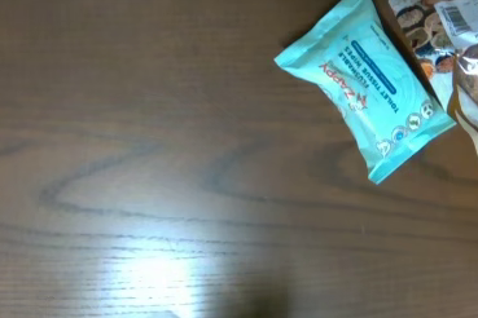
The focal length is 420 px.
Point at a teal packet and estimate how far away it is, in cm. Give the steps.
Pixel: (345, 57)
Edges: (318, 22), (420, 149)
Span in pixels = sqrt((420 - 318)^2 + (149 - 22)^2) = 163 px
True span: about 12.4 cm
Distance from the camera = focal length * true span / span in pixels = 420 * 12.4 / 163 = 32.0 cm
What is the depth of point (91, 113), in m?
0.345
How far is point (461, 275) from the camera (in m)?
0.363
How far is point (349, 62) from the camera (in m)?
0.304
